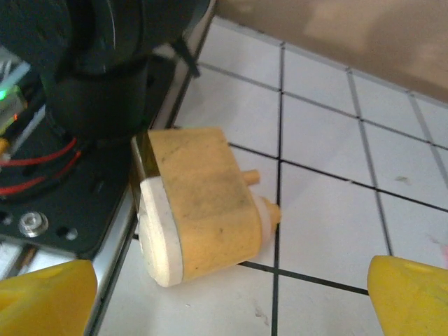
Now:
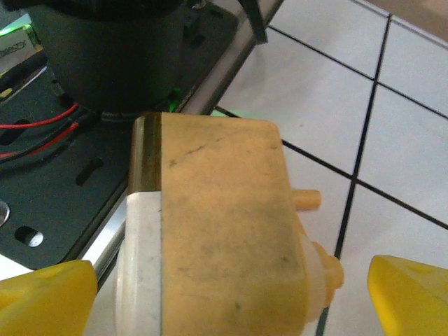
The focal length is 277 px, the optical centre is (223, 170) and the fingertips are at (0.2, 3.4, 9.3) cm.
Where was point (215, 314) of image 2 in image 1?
[209, 236]
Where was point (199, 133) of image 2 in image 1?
[174, 140]
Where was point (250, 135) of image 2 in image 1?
[205, 136]
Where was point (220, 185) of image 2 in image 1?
[194, 167]
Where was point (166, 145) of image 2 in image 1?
[156, 150]
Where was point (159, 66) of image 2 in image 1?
[136, 104]
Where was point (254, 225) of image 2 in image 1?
[220, 186]
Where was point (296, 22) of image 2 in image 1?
[217, 58]
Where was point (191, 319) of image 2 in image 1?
[197, 241]
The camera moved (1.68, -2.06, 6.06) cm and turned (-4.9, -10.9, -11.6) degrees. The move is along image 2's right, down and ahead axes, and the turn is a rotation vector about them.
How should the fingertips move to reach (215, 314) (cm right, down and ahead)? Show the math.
In image 1: (209, 236)
Lens distortion: small
Without the rotation = (209, 236) rotated by (4.9, 10.9, 11.6) degrees = (251, 213)
Disparity in y = 213 − 314 = -101 px
Pixels from centre = 213 − 170 = 43 px
Depth = (focal length × move down − pixels from centre × move ahead) ÷ disparity = (277 × (-2.06) − 43 × 6.06) ÷ (-101) = (-570.62 − 260.58) ÷ (-101) = -831.2 ÷ (-101) = 8.2 cm
Right of the camera = (x − centre x) × depth ÷ focal length = (215 − 223) × 8.2 ÷ 277 = -0.2 cm
Down from the camera = (y − centre y) × depth ÷ focal length = (314 − 170) × 8.2 ÷ 277 = 4.3 cm
From the fingertips = (right, down, depth) − fingertips = (-0.2, 4.3, 8.2) − (0.2, 3.4, 9.3) = (-0.4, 0.9, -1.1) cm
Would the fingertips close on that exact spot? yes
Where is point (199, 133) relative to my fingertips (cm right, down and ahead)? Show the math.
In image 1: (174, 140)
Lens distortion: small
Without the rotation = (174, 140) rotated by (4.9, 10.9, 11.6) degrees = (236, 112)
Disparity in x = 236 − 199 = 37 px
Pixels from centre = 236 − 223 = 13 px
Depth = (focal length × move right − pixels from centre × move ahead) ÷ disparity = (277 × 1.68 − 13 × 6.06) ÷ 37 = (465.36 − 78.78) ÷ 37 = 386.58 ÷ 37 = 10.4 cm
Right of the camera = (x − centre x) × depth ÷ focal length = (199 − 223) × 10.4 ÷ 277 = -0.9 cm
Down from the camera = (y − centre y) × depth ÷ focal length = (133 − 170) × 10.4 ÷ 277 = -1.4 cm
From the fingertips = (right, down, depth) − fingertips = (-0.9, -1.4, 10.4) − (0.2, 3.4, 9.3) = (-1.1, -4.8, 1.1) cm
Would the fingertips close on that exact spot? no
